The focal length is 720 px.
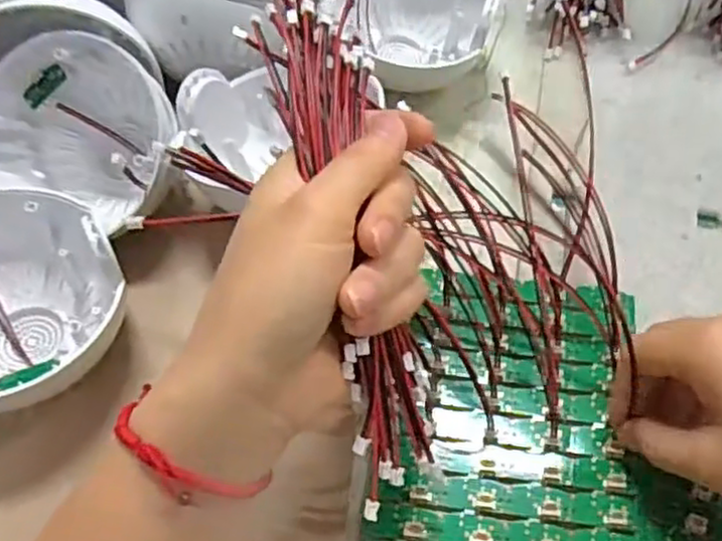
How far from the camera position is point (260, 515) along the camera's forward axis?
0.330 metres

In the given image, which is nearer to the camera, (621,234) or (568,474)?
(568,474)

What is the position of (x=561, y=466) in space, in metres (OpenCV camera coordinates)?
(0.096, 0.093, 0.333)

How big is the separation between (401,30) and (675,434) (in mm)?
342

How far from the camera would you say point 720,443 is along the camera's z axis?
0.853 feet

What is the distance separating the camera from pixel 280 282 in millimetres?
247

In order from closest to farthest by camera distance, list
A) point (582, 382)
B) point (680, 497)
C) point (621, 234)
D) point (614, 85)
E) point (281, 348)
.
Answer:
point (281, 348) → point (680, 497) → point (582, 382) → point (621, 234) → point (614, 85)

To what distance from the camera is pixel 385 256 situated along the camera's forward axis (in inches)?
10.22

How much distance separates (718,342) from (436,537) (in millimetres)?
150

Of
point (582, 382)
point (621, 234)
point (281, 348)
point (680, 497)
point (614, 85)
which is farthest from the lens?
point (614, 85)

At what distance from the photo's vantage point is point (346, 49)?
1.011ft

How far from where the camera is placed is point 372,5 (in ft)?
1.637

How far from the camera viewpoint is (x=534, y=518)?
322mm

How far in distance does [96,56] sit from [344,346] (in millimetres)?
260

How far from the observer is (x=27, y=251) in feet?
1.339

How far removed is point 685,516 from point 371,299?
0.609ft

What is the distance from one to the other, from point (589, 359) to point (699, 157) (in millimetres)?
177

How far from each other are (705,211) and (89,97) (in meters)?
0.382

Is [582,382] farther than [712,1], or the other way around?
[712,1]

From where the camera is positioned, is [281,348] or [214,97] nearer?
[281,348]

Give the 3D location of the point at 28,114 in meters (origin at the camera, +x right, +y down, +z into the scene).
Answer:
(-0.192, -0.092, 0.442)

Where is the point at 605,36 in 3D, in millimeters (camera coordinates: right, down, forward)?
(182, -174, 513)

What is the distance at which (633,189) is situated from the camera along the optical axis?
431 mm
